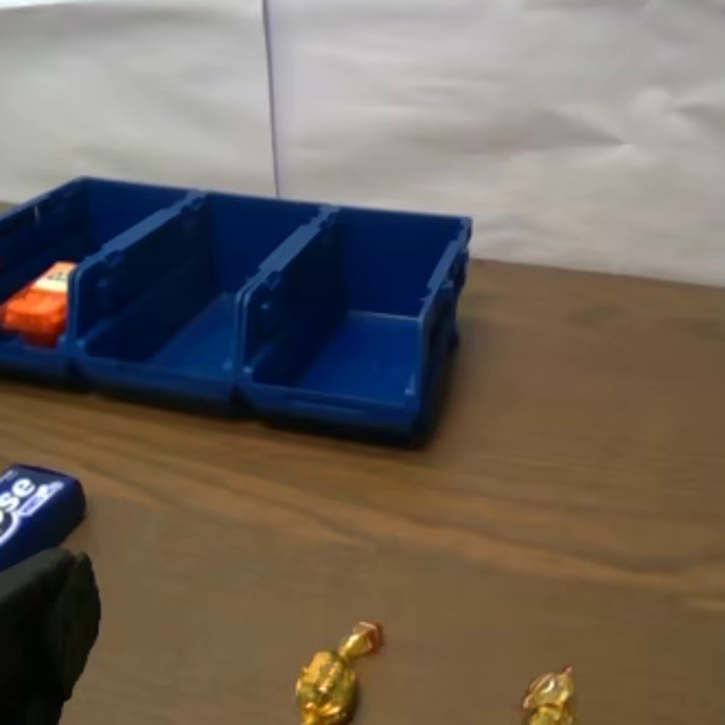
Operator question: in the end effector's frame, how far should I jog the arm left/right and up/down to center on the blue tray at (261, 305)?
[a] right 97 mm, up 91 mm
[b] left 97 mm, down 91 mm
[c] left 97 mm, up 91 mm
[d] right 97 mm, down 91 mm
b

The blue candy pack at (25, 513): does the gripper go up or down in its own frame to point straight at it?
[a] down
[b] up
a

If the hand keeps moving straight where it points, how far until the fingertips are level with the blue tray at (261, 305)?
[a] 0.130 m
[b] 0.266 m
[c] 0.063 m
b

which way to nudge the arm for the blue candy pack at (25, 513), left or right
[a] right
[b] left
b

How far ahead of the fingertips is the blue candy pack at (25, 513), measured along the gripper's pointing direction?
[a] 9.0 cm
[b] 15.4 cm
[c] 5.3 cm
b

